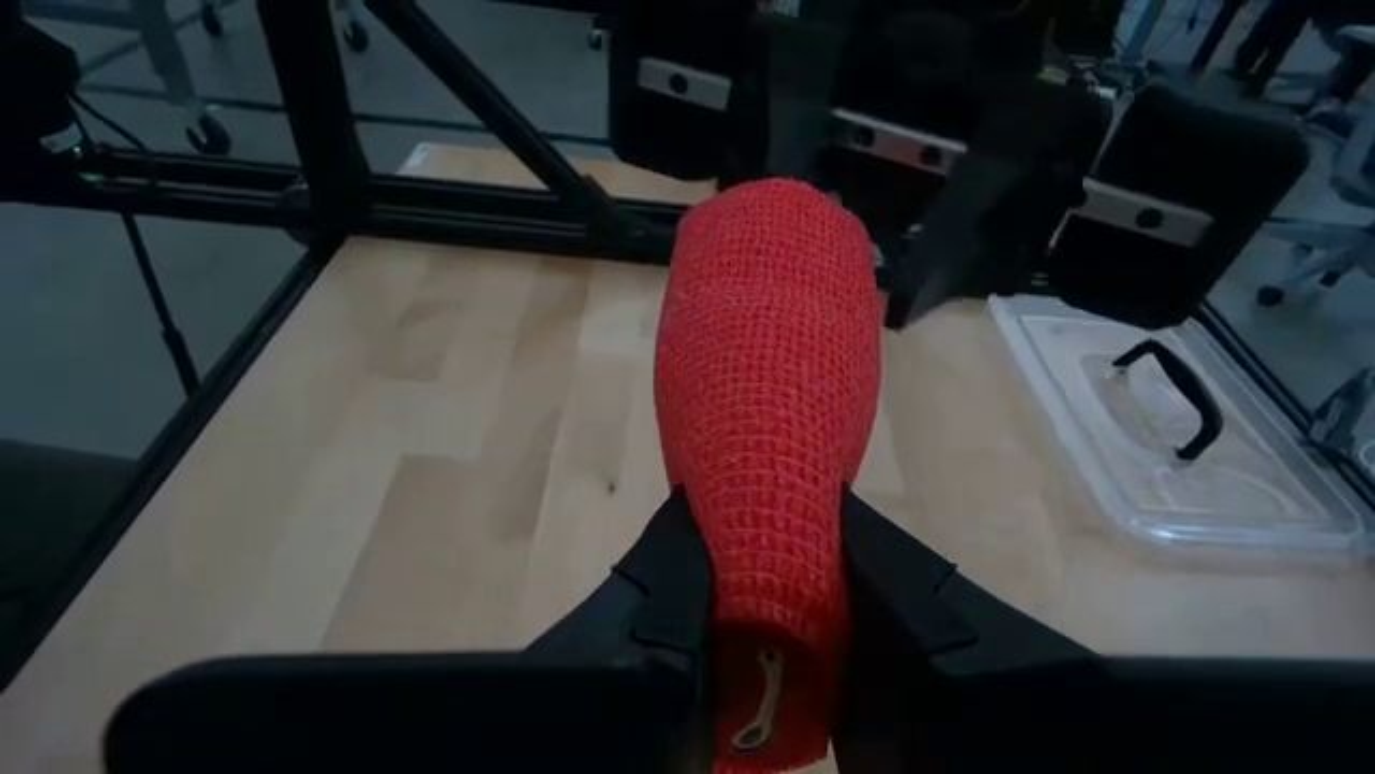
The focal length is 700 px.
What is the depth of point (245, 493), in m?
0.378
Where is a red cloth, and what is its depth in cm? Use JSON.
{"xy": [770, 323], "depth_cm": 11.2}
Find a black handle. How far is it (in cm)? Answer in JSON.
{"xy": [1176, 368], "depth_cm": 49.6}
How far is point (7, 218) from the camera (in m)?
1.753
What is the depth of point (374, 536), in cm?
36.7
